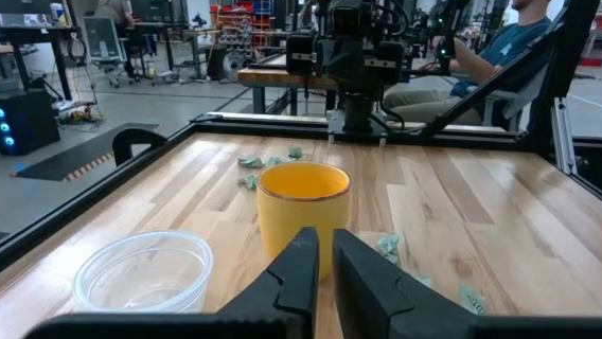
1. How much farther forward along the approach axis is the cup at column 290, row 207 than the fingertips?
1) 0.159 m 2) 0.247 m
1)
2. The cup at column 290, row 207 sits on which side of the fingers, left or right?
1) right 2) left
2)
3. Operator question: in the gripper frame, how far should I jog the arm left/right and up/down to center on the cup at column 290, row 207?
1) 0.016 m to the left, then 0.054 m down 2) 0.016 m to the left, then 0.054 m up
1)
